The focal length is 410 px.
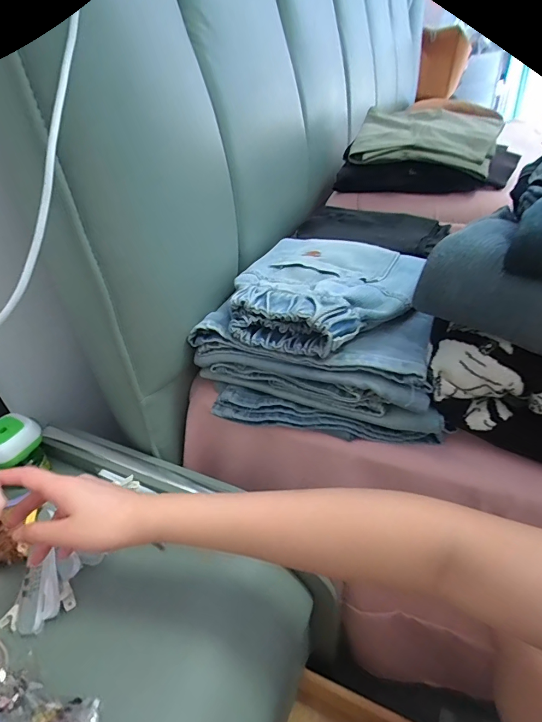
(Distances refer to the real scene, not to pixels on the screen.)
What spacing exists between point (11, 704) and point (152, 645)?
0.11 metres

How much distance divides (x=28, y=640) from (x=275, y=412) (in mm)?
302

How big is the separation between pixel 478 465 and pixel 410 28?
5.353ft

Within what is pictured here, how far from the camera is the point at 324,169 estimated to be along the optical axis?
761mm

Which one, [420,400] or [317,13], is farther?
[317,13]

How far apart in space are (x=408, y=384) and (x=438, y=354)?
0.04 meters

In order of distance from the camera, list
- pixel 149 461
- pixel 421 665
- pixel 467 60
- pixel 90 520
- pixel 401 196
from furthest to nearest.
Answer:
pixel 467 60
pixel 401 196
pixel 421 665
pixel 149 461
pixel 90 520

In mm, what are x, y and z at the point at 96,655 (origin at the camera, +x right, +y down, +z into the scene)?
(-155, 262, 366)

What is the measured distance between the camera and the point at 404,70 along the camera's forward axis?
1.40 meters

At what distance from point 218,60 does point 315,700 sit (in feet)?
3.19

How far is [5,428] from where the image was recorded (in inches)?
18.40

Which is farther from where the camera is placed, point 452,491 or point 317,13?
point 317,13

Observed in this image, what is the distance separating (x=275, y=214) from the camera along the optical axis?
0.80m

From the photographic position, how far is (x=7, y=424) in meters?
0.47

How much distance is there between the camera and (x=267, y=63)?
62.9 cm

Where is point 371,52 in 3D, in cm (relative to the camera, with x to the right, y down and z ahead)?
(24.9, -76.6, 102.0)

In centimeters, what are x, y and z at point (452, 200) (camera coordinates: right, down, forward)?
(29.7, -26.3, 67.3)

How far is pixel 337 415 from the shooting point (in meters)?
0.41

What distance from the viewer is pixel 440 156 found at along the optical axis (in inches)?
26.01

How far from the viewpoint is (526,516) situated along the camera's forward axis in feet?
1.19

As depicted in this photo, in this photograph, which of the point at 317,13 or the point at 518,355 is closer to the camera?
the point at 518,355

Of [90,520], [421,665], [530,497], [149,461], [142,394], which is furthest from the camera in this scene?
[421,665]

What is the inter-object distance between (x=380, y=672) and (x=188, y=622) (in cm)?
34.4
